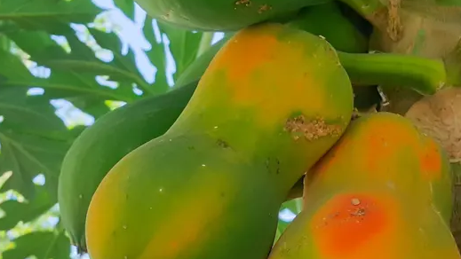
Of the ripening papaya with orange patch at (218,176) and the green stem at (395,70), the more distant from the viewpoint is the green stem.
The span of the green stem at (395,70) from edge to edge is one inch.
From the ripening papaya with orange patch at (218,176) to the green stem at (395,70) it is seven inches.
